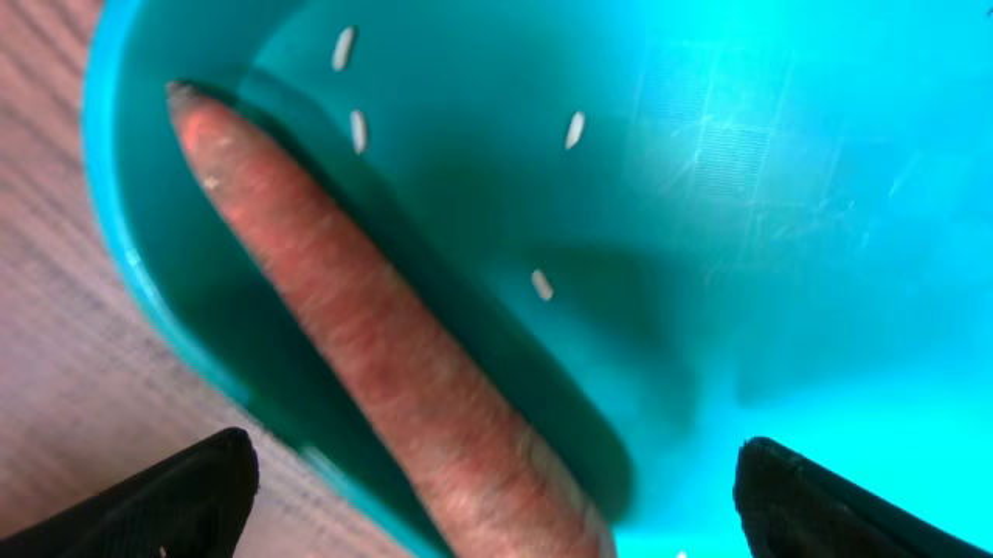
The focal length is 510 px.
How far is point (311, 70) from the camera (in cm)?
8.5
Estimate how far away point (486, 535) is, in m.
0.093
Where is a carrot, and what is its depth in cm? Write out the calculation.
Pixel: (508, 506)
Opposite edges: (331, 366), (419, 300)
Span in pixels = sqrt((419 - 331)**2 + (366 - 300)**2) = 110 px
True span ~ 1.9 cm
Depth = focal length * true span / span in pixels = 510 * 1.9 / 110 = 8.8 cm
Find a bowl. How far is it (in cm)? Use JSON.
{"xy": [753, 227], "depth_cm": 9.5}
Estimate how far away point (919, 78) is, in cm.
8.6
